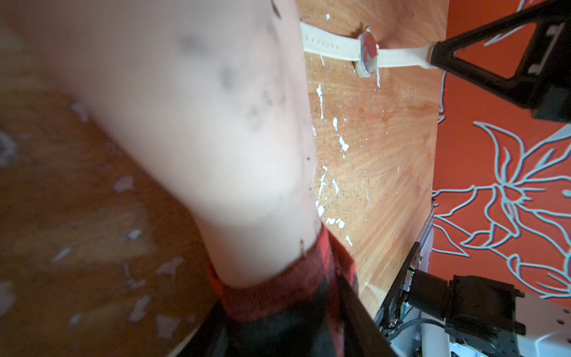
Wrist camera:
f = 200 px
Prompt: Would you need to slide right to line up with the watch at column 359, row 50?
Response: Yep

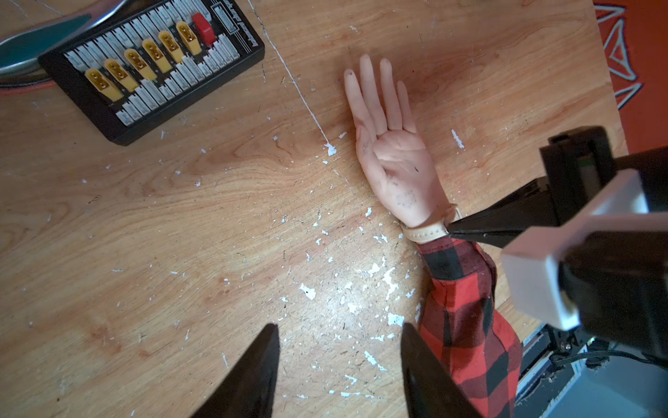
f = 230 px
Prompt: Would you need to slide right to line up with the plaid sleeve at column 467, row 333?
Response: Yep

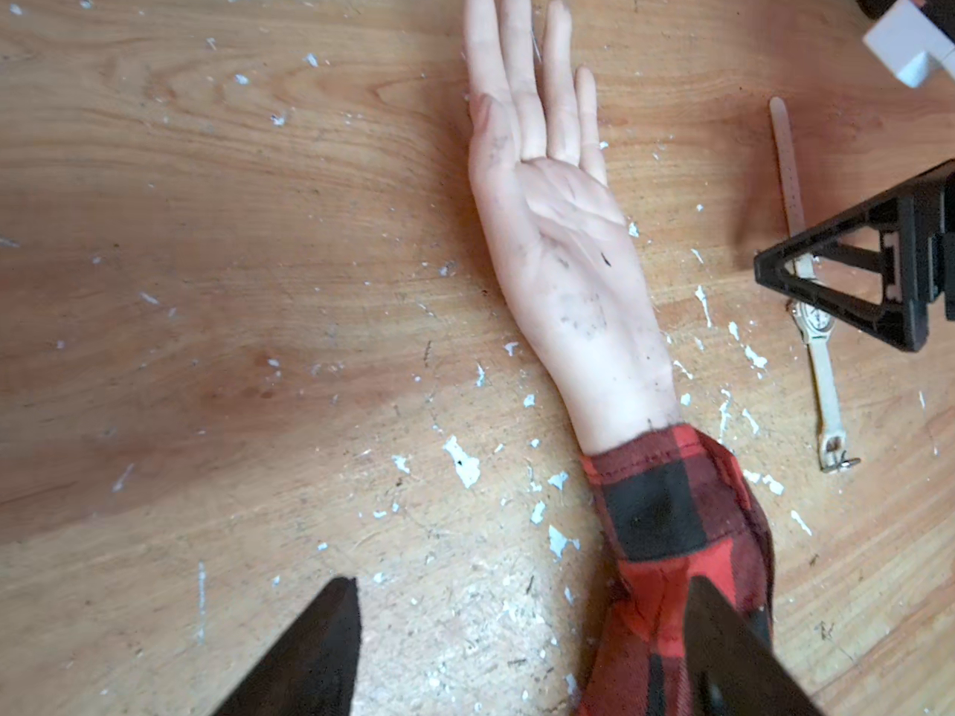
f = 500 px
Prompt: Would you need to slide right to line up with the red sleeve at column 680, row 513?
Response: Yep

